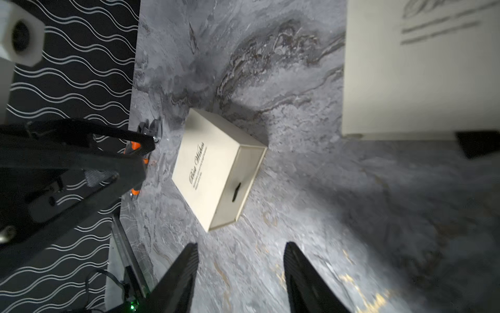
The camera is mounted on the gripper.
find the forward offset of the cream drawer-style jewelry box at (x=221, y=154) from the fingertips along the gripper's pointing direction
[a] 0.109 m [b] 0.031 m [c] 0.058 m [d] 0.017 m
c
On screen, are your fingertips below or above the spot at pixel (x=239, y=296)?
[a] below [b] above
b
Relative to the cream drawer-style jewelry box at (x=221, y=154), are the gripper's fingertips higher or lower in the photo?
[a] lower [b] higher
a
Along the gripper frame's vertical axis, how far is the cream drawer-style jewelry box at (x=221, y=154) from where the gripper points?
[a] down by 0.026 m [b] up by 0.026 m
b
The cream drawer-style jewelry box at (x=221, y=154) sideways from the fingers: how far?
Left by 0.017 m
